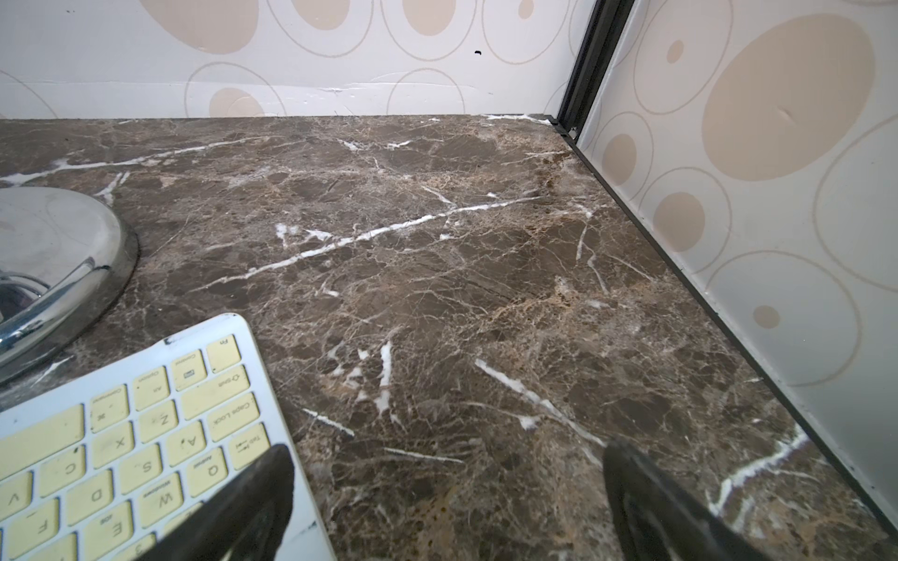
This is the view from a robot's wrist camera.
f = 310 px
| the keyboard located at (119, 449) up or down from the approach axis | down |
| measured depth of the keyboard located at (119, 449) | 14.1 cm |
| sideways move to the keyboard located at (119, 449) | 14.9 cm left |
